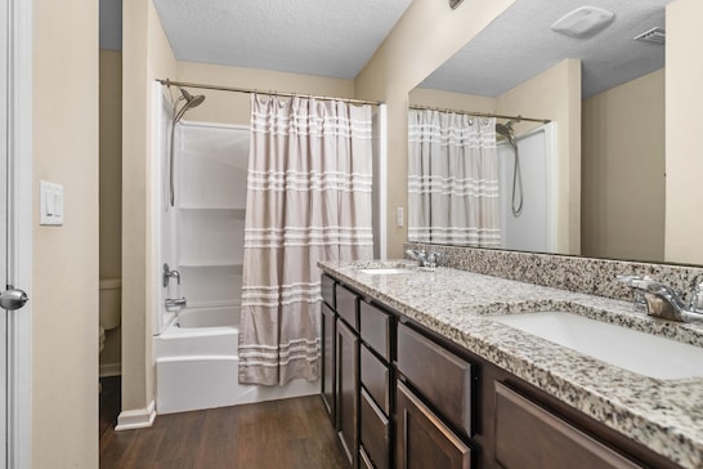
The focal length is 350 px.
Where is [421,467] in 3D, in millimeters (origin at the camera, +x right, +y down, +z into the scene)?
(171, 567, 867)

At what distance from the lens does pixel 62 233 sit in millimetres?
1000

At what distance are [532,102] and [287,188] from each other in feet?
4.81

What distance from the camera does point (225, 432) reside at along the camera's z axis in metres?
1.91

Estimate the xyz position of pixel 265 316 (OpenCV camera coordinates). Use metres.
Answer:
(-0.55, 0.52, 2.27)

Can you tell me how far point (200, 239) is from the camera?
315 cm

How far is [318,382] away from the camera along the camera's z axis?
7.75 feet

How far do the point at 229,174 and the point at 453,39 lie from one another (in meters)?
2.15

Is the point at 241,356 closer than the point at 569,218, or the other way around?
the point at 569,218

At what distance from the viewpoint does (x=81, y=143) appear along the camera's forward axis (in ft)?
3.66

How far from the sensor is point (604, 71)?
1075 millimetres

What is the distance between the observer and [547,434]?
1.65 feet

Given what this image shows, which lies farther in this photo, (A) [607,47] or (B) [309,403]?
(B) [309,403]

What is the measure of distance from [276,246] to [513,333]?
5.89 feet

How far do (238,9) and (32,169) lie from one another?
1.87m

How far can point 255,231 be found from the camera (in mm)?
2256

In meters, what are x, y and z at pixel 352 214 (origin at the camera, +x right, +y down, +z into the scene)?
(0.01, -0.14, 2.42)

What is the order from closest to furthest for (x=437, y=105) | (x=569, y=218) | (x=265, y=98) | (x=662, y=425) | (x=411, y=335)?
1. (x=662, y=425)
2. (x=411, y=335)
3. (x=569, y=218)
4. (x=437, y=105)
5. (x=265, y=98)

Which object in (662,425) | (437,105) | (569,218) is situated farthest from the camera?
(437,105)

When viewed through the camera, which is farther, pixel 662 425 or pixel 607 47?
pixel 607 47

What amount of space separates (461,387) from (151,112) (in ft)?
7.33

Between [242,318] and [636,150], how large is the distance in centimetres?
209

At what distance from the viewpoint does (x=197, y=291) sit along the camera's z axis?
312cm
